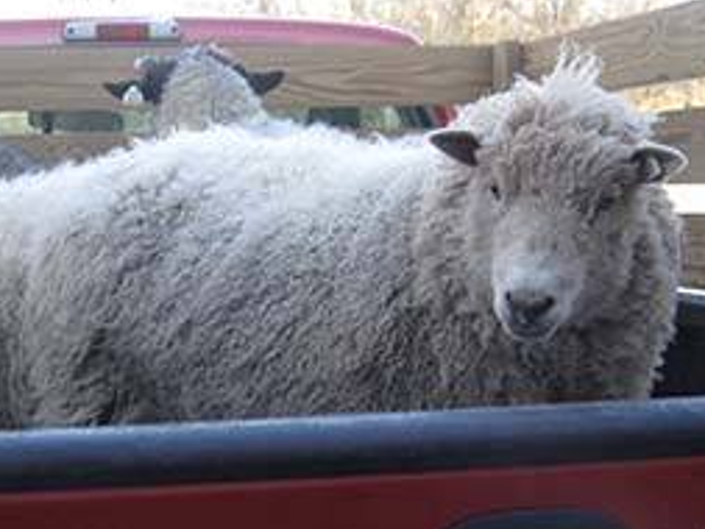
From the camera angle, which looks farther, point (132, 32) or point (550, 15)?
point (550, 15)

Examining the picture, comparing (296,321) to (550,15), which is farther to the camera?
(550,15)

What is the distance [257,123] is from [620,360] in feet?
5.63

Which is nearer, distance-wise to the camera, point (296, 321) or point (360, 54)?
point (296, 321)

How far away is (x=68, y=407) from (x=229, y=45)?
2.59 m

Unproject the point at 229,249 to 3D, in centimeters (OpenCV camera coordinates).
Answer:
(-32, -4, 375)

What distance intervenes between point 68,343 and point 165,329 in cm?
27

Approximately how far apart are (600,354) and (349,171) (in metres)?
0.88

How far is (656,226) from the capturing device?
13.1 ft

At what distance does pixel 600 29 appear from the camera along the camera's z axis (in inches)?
218

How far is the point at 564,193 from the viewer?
12.5 ft

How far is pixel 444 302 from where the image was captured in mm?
3698

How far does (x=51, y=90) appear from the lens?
557 centimetres

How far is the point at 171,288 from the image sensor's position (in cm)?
373

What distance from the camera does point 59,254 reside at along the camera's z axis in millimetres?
3835

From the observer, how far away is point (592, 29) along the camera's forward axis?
5.53 meters

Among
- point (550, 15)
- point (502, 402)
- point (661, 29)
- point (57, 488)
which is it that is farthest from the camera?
point (550, 15)

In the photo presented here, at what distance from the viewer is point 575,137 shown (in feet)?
12.7

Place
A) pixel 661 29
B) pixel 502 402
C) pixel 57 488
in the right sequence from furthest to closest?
pixel 661 29 → pixel 502 402 → pixel 57 488

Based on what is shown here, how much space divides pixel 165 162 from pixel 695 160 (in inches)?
75.3

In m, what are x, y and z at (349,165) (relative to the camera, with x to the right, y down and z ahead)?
(-0.01, -0.29, 4.17)

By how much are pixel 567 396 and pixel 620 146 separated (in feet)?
2.24

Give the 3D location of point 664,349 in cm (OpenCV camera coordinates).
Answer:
(89, 24, 421)
